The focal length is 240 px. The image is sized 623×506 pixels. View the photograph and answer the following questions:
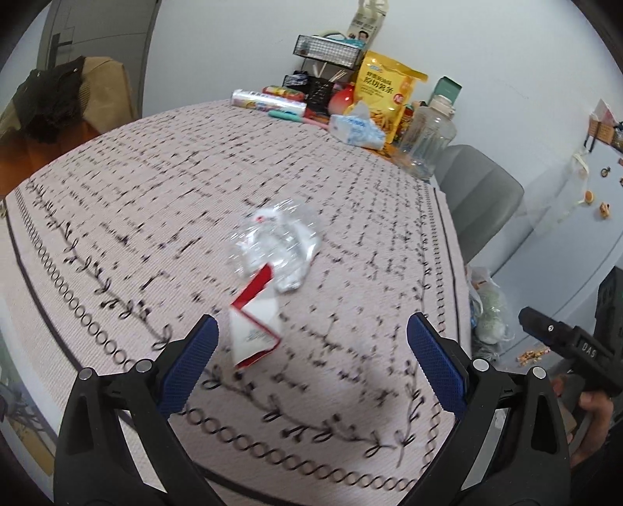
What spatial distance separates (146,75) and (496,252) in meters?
2.54

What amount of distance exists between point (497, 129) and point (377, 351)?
109.3 centimetres

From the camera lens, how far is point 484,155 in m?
0.74

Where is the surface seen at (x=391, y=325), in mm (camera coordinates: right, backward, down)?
(74, -206, 70)

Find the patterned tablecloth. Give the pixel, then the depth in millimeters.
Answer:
[155,217], 204 millimeters

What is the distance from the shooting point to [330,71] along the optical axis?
2.380 ft

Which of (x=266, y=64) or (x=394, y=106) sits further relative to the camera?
(x=266, y=64)

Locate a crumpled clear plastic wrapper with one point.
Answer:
(278, 245)

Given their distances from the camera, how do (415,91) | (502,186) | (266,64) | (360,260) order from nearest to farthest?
1. (360,260)
2. (502,186)
3. (415,91)
4. (266,64)

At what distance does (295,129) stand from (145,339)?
518 millimetres

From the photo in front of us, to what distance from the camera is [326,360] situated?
0.17m

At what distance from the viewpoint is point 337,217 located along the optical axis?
0.30 m

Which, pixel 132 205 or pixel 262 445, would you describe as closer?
pixel 262 445

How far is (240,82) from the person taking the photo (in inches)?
38.61

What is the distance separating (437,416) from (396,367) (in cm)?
6.4

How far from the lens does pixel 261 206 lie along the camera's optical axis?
26.8 centimetres

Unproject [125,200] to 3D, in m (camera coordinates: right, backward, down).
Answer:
(-0.207, -0.204, -0.055)

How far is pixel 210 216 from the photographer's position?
0.23 m

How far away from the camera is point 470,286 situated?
3.034 feet
